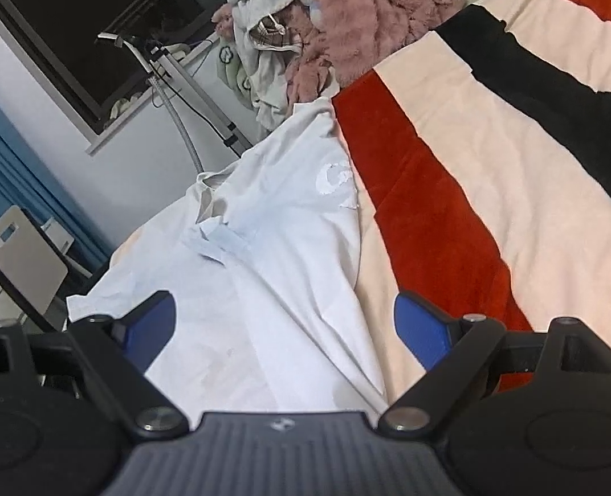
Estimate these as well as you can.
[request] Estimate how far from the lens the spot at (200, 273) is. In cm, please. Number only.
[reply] 55.5
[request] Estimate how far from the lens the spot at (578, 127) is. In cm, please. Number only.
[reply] 32.0
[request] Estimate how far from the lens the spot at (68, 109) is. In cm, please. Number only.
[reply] 169.7
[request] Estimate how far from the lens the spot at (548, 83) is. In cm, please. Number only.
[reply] 39.0
